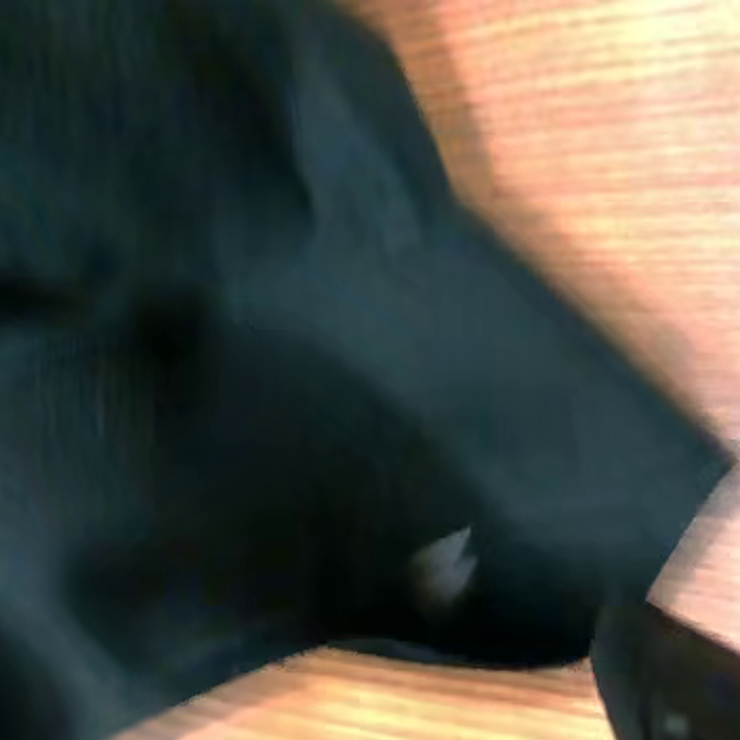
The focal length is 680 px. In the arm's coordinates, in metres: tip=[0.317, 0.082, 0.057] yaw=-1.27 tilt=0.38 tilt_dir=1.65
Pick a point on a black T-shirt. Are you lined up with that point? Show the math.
Black T-shirt: pixel (97, 358)
Spot straight below the gripper: (390, 443)
Gap right in the image ≈ -0.069 m
Gap up in the image ≈ 0.014 m
Image right, in the arm's axes = (cos(yaw), sin(yaw)) = (cos(-1.27), sin(-1.27)) = (0.296, -0.955)
Image up, in the arm's axes = (-sin(yaw), cos(yaw)) = (0.955, 0.296)
Move = gap right * image right + gap up * image up = -0.069 * (0.296, -0.955) + 0.014 * (0.955, 0.296) = (-0.007, 0.070) m
Goal = tip + move = (0.317, 0.082) + (-0.007, 0.070) = (0.310, 0.152) m
Distance to move = sqrt((-0.007)^2 + 0.070^2) = 0.070 m
Lined up (within 0.02 m)? 0.070 >= 0.02, so no
